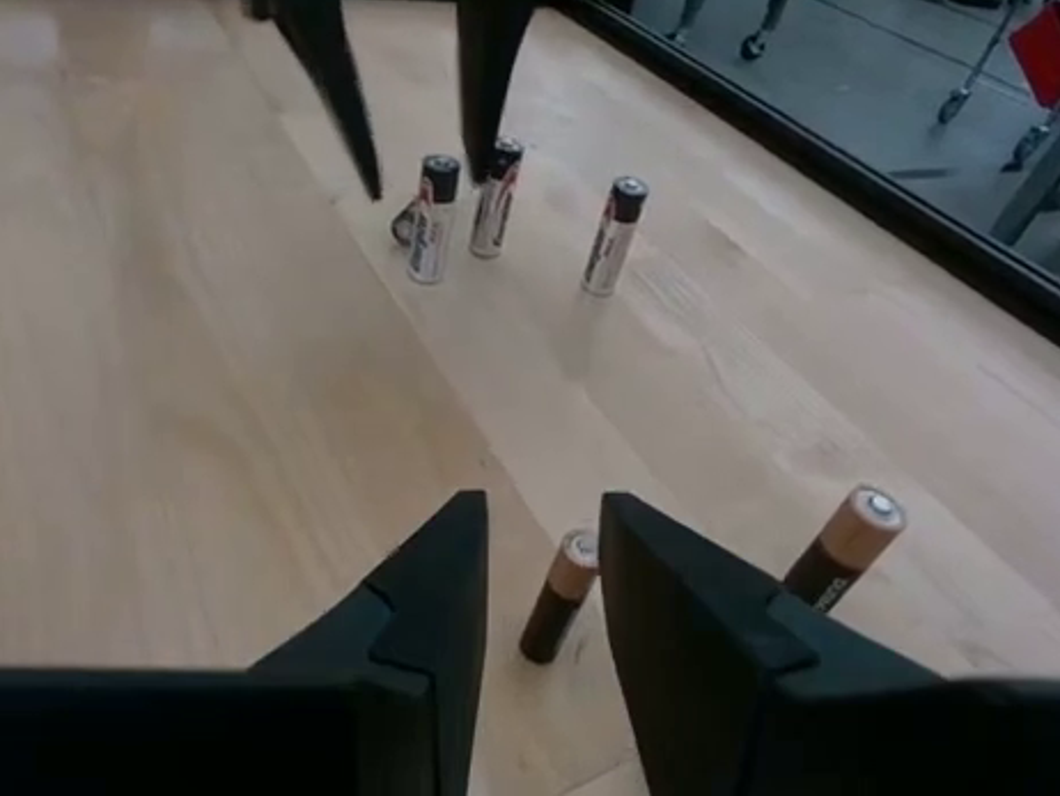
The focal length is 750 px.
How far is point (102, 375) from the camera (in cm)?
22.4
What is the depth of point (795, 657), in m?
0.062
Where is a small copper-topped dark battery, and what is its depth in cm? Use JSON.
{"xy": [577, 558], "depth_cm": 15.4}
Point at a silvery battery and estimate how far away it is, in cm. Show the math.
Position in the image: (627, 191)
Opposite edges: (595, 294), (634, 177)
Size in the image = √((634 - 595)² + (294 - 177)²) = 123 px
True size ≈ 4.9 cm
Distance = focal length · true size / size in the image = 750 · 4.9 / 123 = 29.9 cm
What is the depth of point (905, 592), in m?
0.218
